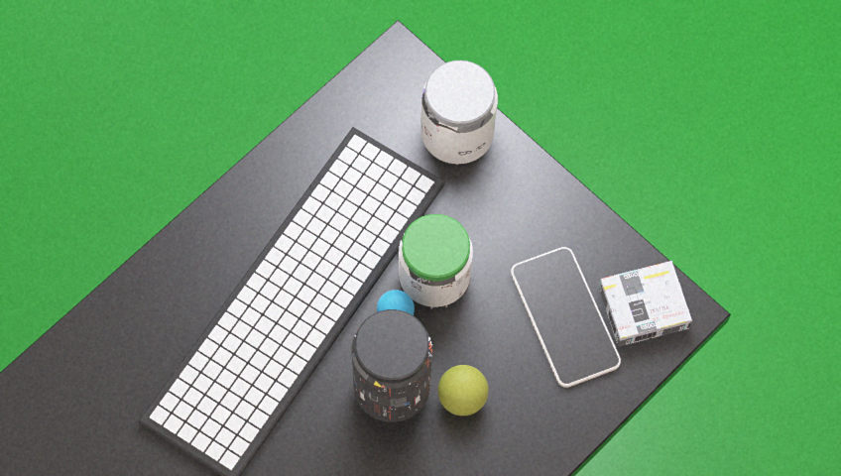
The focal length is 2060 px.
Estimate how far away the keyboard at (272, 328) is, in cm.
244.4
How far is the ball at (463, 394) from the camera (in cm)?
226.6
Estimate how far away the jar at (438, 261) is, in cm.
231.8
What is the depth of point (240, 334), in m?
2.331
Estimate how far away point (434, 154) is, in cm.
242.4
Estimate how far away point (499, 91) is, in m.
3.336
